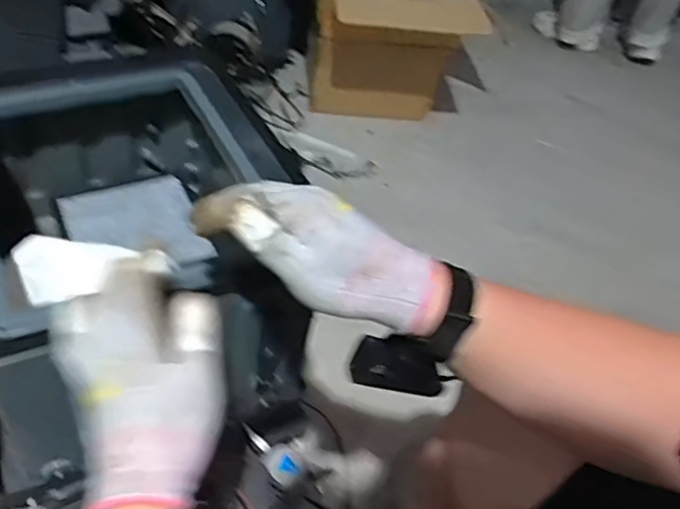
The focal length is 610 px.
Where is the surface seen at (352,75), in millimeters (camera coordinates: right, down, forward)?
(28, -482, 1648)

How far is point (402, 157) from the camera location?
1642 mm

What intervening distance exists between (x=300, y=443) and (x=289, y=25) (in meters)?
1.199

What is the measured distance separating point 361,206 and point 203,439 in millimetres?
1294

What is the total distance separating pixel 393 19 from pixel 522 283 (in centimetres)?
75.7

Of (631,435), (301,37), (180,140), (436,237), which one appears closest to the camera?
(631,435)

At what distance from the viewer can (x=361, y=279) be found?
0.393m

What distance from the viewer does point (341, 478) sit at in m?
1.041

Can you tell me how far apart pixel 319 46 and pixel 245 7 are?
11.07 inches

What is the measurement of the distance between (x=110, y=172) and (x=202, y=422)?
55.9 cm

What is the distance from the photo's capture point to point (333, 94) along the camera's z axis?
1717mm

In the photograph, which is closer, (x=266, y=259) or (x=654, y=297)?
(x=266, y=259)

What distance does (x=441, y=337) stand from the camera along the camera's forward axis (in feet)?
1.357

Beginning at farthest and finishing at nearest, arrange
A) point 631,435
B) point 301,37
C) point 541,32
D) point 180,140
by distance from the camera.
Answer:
point 541,32
point 301,37
point 180,140
point 631,435

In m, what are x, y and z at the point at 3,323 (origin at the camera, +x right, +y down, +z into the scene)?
(-0.266, 0.055, 0.451)

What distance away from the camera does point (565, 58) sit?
6.665 feet

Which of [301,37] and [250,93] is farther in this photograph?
[301,37]

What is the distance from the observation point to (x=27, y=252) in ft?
1.914

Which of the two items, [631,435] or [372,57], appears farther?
[372,57]

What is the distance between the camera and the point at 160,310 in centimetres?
38.7

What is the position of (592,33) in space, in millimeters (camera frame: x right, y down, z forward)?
(800, -715, 2090)

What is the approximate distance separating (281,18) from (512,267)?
93.5cm

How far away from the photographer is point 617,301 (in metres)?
1.627
